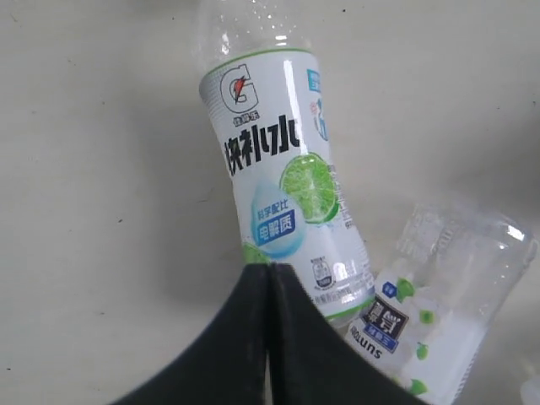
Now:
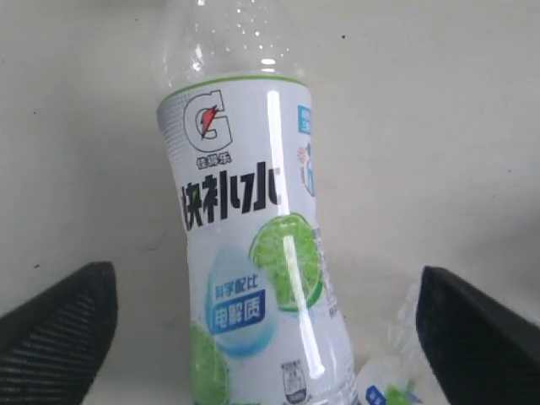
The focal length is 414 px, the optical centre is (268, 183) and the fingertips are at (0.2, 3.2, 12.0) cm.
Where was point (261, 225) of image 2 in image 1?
[286, 163]
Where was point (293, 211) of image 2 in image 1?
[310, 151]
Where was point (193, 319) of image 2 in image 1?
[243, 239]
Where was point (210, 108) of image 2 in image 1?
[239, 78]
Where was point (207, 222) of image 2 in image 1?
[246, 165]
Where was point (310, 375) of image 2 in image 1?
[333, 266]
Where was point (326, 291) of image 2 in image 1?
[342, 210]
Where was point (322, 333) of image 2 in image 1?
[341, 238]
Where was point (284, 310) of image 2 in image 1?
[310, 223]
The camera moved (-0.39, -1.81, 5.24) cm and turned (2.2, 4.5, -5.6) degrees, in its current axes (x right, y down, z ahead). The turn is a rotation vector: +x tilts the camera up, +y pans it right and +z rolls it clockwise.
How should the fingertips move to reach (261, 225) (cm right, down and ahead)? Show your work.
Same point in image 1: (286, 163)
Lens distortion: small
Corrected for the turn = (286, 163) rotated by (-2.2, -4.5, 5.6) degrees = (255, 179)
Shift in y = 179 − 225 = -46 px
Pixels from centre = 179 − 183 = -4 px
Depth = (focal length × move down − pixels from centre × move ahead) ÷ shift = (414 × (-1.81) − (-4) × 5.24) ÷ (-46) = (-749.34 − (-20.96)) ÷ (-46) = -728.38 ÷ (-46) = 15.8 cm
Right of the camera = (x − centre x) × depth ÷ focal length = (261 − 268) × 15.8 ÷ 414 = -0.3 cm
Down from the camera = (y − centre y) × depth ÷ focal length = (225 − 183) × 15.8 ÷ 414 = 1.6 cm
From the fingertips = (right, down, depth) − fingertips = (-0.3, 1.6, 15.8) − (0.2, 3.2, 12.0) = (-0.5, -1.6, 3.8) cm
Between the fingers? no
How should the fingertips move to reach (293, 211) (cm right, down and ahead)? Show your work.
Same point in image 1: (310, 151)
Lens distortion: small
Corrected for the turn = (310, 151) rotated by (-2.2, -4.5, 5.6) degrees = (279, 170)
Shift in y = 170 − 211 = -41 px
Pixels from centre = 170 − 183 = -13 px
Depth = (focal length × move down − pixels from centre × move ahead) ÷ shift = (414 × (-1.81) − (-13) × 5.24) ÷ (-41) = (-749.34 − (-68.12)) ÷ (-41) = -681.22 ÷ (-41) = 16.6 cm
Right of the camera = (x − centre x) × depth ÷ focal length = (293 − 268) × 16.6 ÷ 414 = 1.0 cm
Down from the camera = (y − centre y) × depth ÷ focal length = (211 − 183) × 16.6 ÷ 414 = 1.1 cm
From the fingertips = (right, down, depth) − fingertips = (1.0, 1.1, 16.6) − (0.2, 3.2, 12.0) = (0.8, -2.1, 4.6) cm
Between the fingers? no
